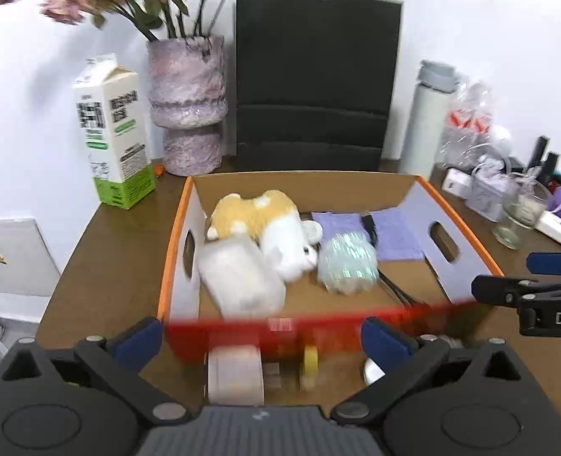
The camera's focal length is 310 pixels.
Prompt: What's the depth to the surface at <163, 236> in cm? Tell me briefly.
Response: Looks like 39.9 centimeters.

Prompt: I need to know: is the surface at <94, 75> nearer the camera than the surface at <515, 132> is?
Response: Yes

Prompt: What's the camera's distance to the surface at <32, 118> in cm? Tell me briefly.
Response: It's roughly 50.8 centimeters from the lens.

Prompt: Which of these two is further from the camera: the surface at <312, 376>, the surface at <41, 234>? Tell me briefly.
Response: Farther: the surface at <41, 234>

